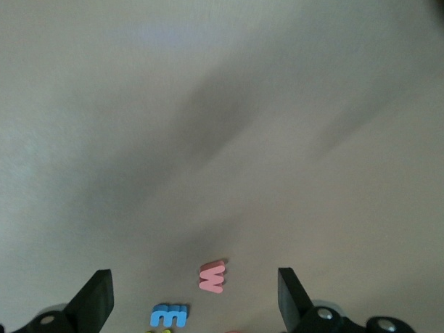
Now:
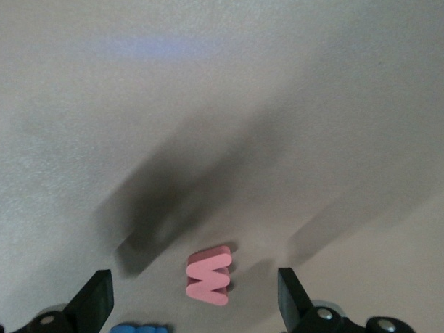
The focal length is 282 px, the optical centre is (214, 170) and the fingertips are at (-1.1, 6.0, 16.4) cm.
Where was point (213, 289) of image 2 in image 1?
[214, 284]
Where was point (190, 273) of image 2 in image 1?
[202, 276]
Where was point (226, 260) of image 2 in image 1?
[222, 268]
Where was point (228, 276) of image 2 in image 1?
[223, 276]
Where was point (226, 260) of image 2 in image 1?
[222, 269]
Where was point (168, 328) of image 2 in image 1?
[187, 306]
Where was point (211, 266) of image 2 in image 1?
[213, 272]
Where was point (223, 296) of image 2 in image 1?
[220, 287]
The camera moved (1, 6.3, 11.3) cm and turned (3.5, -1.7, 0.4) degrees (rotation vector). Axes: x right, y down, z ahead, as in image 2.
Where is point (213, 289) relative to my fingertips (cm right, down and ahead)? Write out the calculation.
In image 1: (214, 284)
Lens distortion: small
Corrected for the turn = (214, 284) rotated by (-3.5, 1.7, -0.4) degrees = (223, 305)
Shift in y = 305 - 289 = 16 px
Pixels from centre = 305 - 170 = 135 px
Depth = (focal length * move down - pixels from centre * move ahead) / shift = (282 * 6.3 - 135 * 11.3) / 16 = (1776.6 - 1525.5) / 16 = 251.1 / 16 = 15.7 cm
Right of the camera = (x - centre x) * depth / focal length = (213 - 214) * 15.7 / 282 = -0.1 cm
Down from the camera = (y - centre y) * depth / focal length = (289 - 170) * 15.7 / 282 = 6.6 cm
Offset = (right, down, depth) - fingertips = (-0.1, 6.6, 15.7) - (-1.1, 6.0, 16.4) = (1.0, 0.6, -0.7) cm
Between the fingers? yes
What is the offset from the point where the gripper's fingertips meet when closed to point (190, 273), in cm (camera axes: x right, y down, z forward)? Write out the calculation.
In image 1: (202, 276)
Lens distortion: small
Corrected for the turn = (202, 276) rotated by (-3.5, 1.7, -0.4) degrees = (211, 296)
Shift in y = 296 - 273 = 23 px
Pixels from centre = 296 - 170 = 126 px
Depth = (focal length * move down - pixels from centre * move ahead) / shift = (282 * 6.3 - 126 * 11.3) / 23 = (1776.6 - 1423.8) / 23 = 352.8 / 23 = 15.3 cm
Right of the camera = (x - centre x) * depth / focal length = (190 - 214) * 15.3 / 282 = -1.3 cm
Down from the camera = (y - centre y) * depth / focal length = (273 - 170) * 15.3 / 282 = 5.6 cm
Offset = (right, down, depth) - fingertips = (-1.3, 5.6, 15.3) - (-1.1, 6.0, 16.4) = (-0.2, -0.4, -1.1) cm
Between the fingers? yes
